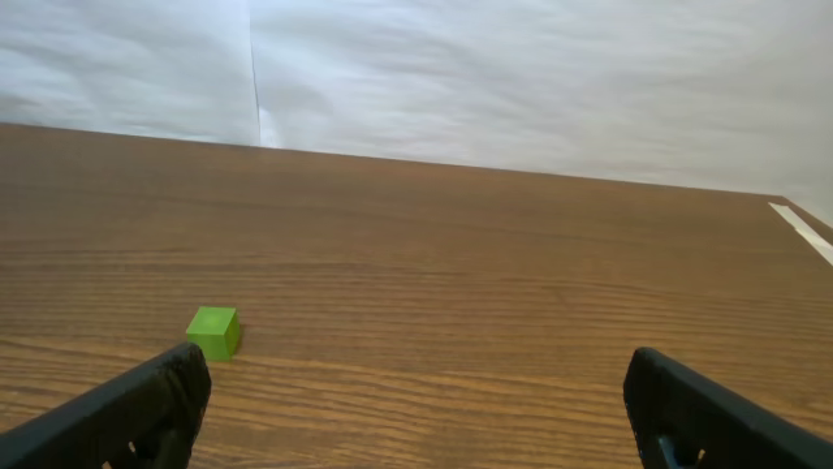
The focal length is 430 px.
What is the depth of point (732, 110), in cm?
59.0
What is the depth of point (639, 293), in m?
0.42
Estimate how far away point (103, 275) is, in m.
0.37
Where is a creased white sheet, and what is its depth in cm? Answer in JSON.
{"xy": [120, 67], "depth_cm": 57.5}
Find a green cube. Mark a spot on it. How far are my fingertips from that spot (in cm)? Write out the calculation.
Where the fingertips would meet: at (415, 370), depth ≈ 9.9 cm
Green cube: at (212, 332), depth ≈ 29.7 cm
Forward = object depth - fingertip depth = 29.7 - 9.9 = 19.8 cm
Right of the fingertips ≈ -14.1 cm
Down from the fingertips ≈ 3.5 cm
Total distance = √(forward² + right² + down²) = √(19.8² + (-14.1)² + 3.5²) = 24.6 cm
